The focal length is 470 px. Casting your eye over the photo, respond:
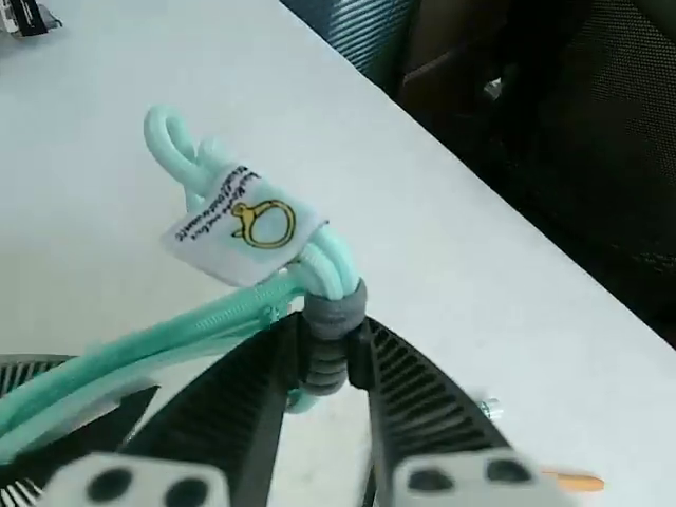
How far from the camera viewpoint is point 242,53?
1.672ft

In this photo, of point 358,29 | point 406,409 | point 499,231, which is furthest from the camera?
point 358,29

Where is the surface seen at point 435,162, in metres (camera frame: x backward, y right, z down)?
(-0.491, 0.090, -0.095)

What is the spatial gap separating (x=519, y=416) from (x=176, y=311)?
288mm

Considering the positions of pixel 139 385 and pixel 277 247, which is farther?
pixel 139 385

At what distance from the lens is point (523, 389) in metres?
0.401

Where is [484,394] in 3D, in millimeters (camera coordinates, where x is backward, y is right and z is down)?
(-391, 111, 115)

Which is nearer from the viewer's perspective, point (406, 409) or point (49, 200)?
point (406, 409)

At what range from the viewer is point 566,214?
0.704 metres

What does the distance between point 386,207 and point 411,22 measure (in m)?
0.789

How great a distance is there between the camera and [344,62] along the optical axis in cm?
53.1

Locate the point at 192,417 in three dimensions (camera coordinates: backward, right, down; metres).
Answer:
(-0.094, -0.031, 0.032)

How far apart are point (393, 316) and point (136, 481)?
0.343 m

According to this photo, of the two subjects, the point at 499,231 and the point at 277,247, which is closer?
the point at 277,247

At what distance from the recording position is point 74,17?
489mm

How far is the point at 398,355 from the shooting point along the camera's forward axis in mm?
124

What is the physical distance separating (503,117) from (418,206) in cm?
36.0

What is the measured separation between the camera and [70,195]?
15.85 inches

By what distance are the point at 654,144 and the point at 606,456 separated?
1.243ft

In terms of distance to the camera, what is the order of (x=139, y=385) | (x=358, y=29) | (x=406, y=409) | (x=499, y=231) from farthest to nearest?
(x=358, y=29)
(x=499, y=231)
(x=139, y=385)
(x=406, y=409)

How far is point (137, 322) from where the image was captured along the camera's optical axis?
366mm

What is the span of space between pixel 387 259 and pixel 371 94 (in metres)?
0.198

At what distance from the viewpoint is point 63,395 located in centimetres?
16.0
